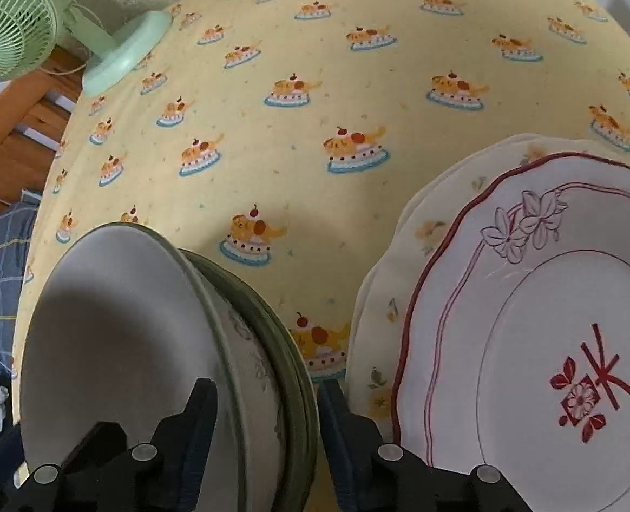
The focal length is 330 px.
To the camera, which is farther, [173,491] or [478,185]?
[478,185]

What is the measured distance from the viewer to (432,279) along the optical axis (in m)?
0.107

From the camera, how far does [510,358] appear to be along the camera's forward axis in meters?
0.110

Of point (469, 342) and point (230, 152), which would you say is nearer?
point (469, 342)

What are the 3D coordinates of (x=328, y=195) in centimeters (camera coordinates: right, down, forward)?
(0.8, -3.4, 18.6)

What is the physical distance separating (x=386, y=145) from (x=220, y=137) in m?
0.120

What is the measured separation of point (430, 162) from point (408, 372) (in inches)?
4.75

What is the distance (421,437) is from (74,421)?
5.53 inches

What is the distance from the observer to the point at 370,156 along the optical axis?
18.6cm

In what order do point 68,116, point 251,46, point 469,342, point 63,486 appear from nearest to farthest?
point 63,486 < point 469,342 < point 251,46 < point 68,116

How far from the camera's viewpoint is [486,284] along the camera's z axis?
108mm

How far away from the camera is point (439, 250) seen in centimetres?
10.9

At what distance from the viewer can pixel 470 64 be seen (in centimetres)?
18.7

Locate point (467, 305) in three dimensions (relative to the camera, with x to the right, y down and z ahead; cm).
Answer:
(5.3, 1.5, 10.6)

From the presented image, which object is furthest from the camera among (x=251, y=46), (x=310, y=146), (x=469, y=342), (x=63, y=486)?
(x=251, y=46)

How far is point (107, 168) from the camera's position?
10.86 inches

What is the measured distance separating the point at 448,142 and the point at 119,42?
0.463 metres

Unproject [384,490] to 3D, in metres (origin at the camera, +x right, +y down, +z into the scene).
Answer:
(0.019, 0.054, 0.064)

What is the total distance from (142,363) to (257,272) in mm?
84

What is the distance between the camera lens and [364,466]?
70mm

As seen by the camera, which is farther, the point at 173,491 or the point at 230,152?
the point at 230,152

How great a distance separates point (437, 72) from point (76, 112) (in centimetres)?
46.8

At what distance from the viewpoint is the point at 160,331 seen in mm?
117
